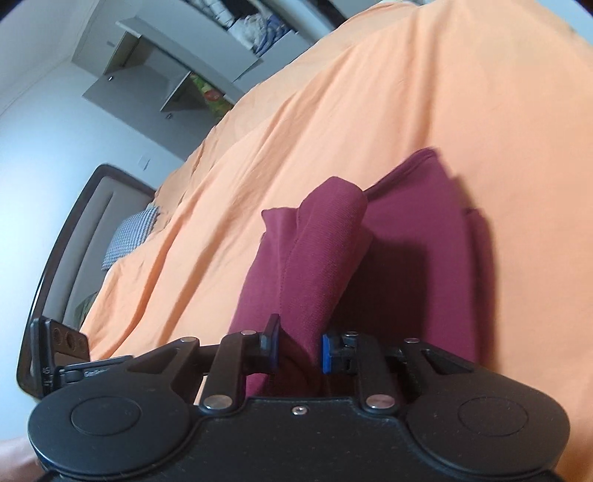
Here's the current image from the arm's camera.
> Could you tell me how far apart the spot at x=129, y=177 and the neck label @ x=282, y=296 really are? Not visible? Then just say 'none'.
none
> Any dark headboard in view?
Yes.
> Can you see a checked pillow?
Yes.
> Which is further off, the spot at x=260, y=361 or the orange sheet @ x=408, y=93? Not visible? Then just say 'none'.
The orange sheet @ x=408, y=93.
